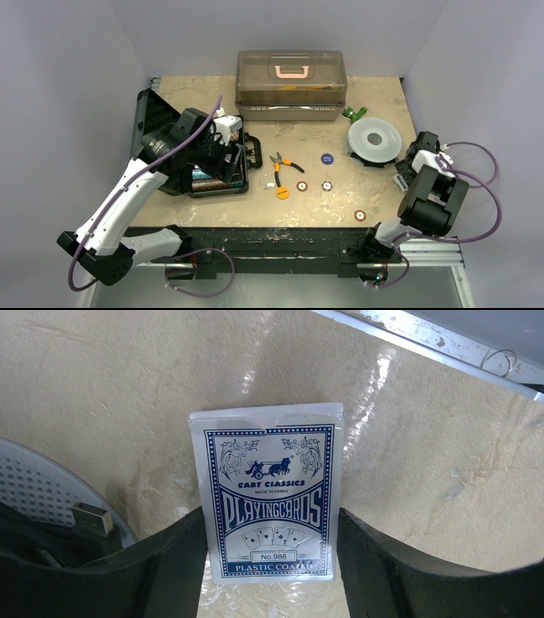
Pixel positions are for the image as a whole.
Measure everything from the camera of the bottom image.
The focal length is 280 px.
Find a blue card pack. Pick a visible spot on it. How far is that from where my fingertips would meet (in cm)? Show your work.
Where the fingertips would meet: at (273, 517), depth ≈ 14.8 cm
Blue card pack: at (272, 496), depth ≈ 12.9 cm
Ahead = object depth − fingertip depth = 12.9 − 14.8 = -1.9 cm
Right of the fingertips ≈ 0.0 cm
Down from the fingertips ≈ -1.3 cm
Total distance = √(ahead² + right² + down²) = √((-1.9)² + 0.0² + (-1.3)²) = 2.3 cm
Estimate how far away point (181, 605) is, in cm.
9.6
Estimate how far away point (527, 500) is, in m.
0.156
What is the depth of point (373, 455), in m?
0.144
